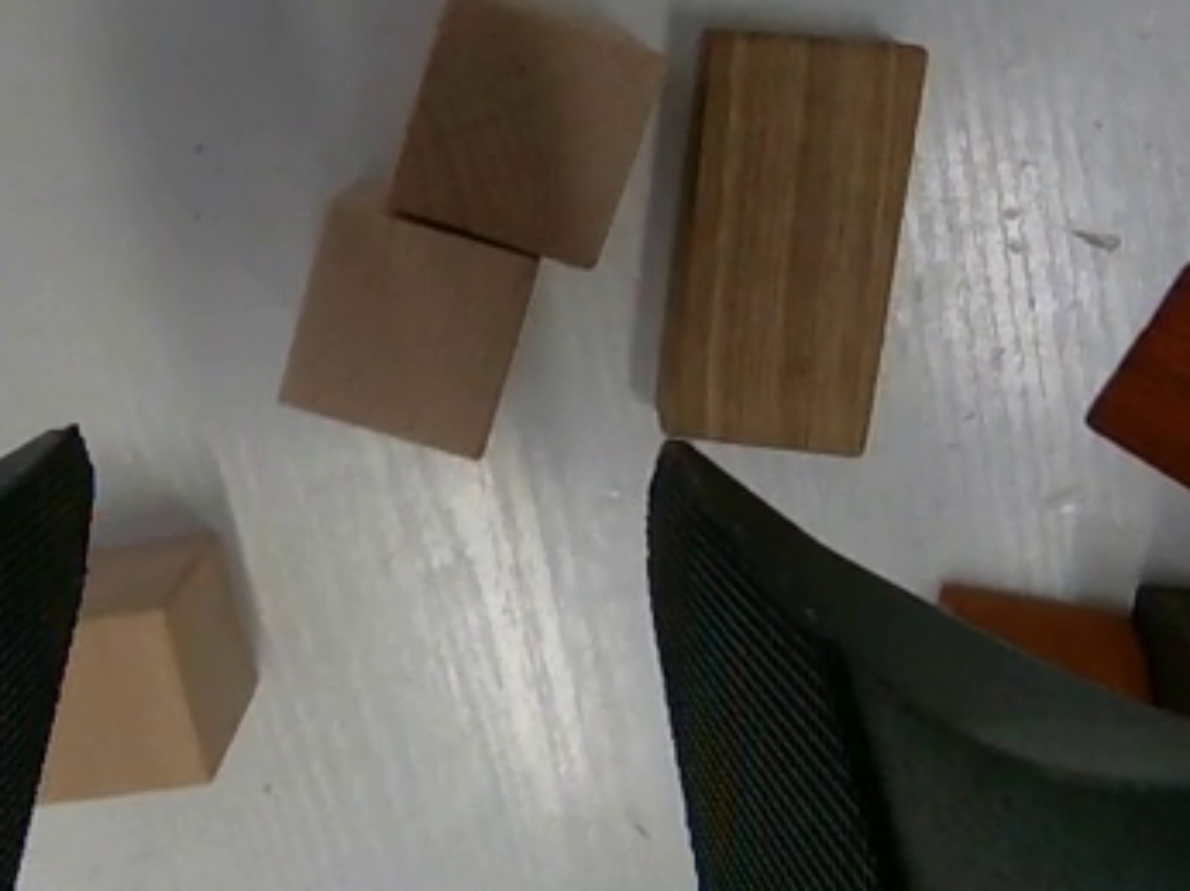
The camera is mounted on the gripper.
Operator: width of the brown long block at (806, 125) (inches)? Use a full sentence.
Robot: The estimated width of the brown long block at (806, 125) is 1.2 in.
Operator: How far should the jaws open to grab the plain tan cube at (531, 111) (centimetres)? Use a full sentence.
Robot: The true width of the plain tan cube at (531, 111) is 2.9 cm.
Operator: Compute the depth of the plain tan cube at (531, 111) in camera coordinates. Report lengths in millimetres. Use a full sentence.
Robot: Seen from the camera, the plain tan cube at (531, 111) lies at a depth of 176 mm.
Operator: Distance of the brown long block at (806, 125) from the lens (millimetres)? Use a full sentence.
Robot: The brown long block at (806, 125) has a depth from the camera of 188 mm.
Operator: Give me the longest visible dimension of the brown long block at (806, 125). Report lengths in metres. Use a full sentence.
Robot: The estimate for the length of the brown long block at (806, 125) is 0.059 m.
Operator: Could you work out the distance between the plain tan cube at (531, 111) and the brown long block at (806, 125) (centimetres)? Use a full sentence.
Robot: The distance of the plain tan cube at (531, 111) from the brown long block at (806, 125) is about 4.1 cm.
